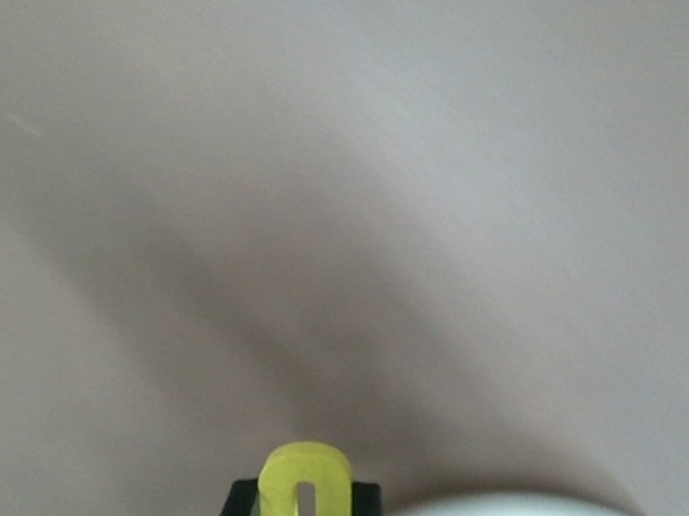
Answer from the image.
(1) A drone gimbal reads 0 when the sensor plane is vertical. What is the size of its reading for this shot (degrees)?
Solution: 83
